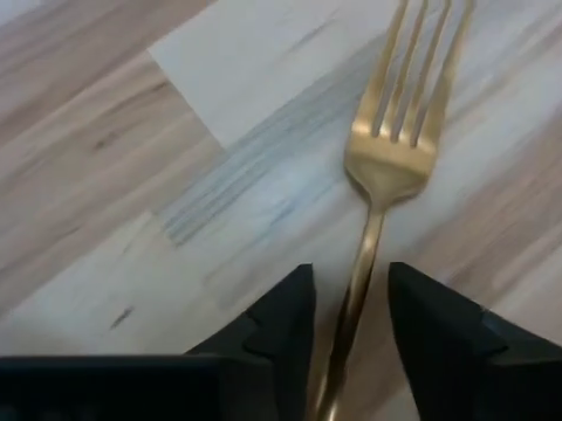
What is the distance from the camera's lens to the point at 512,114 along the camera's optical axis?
0.11 m

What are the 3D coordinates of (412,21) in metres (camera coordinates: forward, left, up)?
(0.119, -0.043, 0.061)

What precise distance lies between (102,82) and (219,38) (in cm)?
3.9

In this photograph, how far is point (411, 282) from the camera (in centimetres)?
8.7

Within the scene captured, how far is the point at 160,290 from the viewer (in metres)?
0.11

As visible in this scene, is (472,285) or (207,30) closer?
(472,285)

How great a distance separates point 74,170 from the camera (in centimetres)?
11.8

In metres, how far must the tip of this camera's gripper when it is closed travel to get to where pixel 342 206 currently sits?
0.02

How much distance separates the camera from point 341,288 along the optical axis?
106mm

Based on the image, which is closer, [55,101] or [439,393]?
[439,393]

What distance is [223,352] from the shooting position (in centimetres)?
5.9

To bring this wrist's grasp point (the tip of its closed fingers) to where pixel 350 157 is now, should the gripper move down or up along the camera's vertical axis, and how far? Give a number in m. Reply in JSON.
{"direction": "up", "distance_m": 0.036}

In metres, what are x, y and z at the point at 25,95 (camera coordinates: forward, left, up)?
(0.124, 0.079, 0.036)

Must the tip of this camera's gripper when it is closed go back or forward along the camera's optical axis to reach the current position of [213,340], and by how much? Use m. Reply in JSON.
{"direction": "back", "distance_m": 0.044}

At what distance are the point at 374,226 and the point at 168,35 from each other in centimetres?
8.8

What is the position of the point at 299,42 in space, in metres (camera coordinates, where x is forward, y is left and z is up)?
(0.120, -0.006, 0.053)

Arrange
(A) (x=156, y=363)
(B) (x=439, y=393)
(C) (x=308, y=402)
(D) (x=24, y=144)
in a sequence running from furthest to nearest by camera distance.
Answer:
(D) (x=24, y=144)
(C) (x=308, y=402)
(B) (x=439, y=393)
(A) (x=156, y=363)

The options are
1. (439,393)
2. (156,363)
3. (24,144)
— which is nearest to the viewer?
(156,363)

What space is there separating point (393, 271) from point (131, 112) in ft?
0.30

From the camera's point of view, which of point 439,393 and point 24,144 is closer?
point 439,393

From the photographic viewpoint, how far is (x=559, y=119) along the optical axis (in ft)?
0.36

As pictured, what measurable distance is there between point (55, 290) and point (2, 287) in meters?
0.01

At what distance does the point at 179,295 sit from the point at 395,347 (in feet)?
0.20

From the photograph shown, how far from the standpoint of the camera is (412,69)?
11.5 cm

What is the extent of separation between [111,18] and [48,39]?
2.1 cm

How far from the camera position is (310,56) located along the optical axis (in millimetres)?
119

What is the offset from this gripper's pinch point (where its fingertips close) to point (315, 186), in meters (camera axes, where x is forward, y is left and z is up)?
(0.004, 0.010, 0.027)
